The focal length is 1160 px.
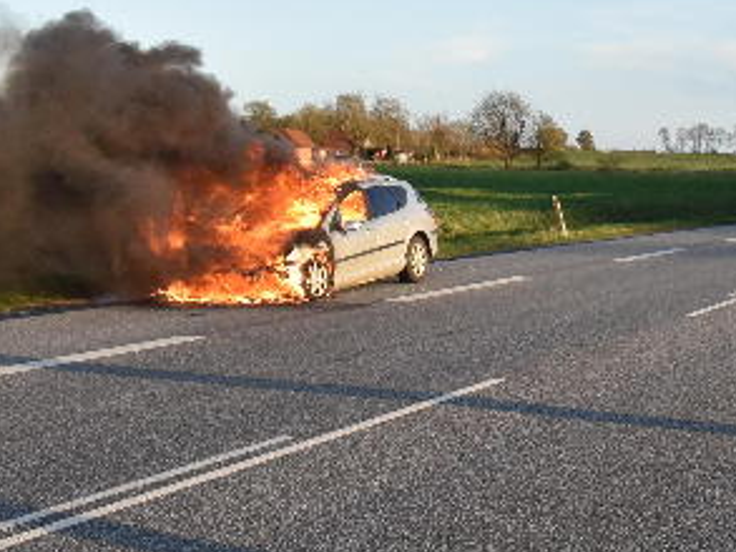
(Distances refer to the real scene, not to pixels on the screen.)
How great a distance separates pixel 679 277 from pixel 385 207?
4.61m

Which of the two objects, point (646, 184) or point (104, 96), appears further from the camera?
point (646, 184)

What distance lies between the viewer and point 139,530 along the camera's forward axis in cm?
515

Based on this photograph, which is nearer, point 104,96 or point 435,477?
point 435,477

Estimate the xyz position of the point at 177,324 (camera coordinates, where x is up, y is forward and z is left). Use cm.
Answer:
(-50, 1193, 197)

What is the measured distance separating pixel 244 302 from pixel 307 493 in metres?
8.39

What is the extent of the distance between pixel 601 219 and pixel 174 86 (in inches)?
990

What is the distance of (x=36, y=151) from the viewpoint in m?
14.3

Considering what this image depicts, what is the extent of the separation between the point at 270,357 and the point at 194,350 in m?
0.83

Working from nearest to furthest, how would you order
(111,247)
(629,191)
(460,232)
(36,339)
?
(36,339) < (111,247) < (460,232) < (629,191)

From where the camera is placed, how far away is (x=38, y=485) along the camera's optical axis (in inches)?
230

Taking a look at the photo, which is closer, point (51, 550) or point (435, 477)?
point (51, 550)

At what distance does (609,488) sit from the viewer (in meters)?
5.87

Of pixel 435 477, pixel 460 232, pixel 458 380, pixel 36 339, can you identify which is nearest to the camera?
pixel 435 477

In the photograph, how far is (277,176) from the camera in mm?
14526

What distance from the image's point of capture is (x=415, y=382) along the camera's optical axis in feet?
28.3

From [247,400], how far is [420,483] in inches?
91.3

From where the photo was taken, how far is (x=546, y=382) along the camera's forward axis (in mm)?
8619

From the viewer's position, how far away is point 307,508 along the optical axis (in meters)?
5.48

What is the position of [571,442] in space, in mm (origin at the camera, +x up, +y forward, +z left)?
(-966, 6791, -1180)

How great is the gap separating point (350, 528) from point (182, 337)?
6067mm

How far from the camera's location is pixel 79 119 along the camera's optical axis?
47.6 feet

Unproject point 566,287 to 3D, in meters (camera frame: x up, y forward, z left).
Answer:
(-0.14, 15.53, -2.65)
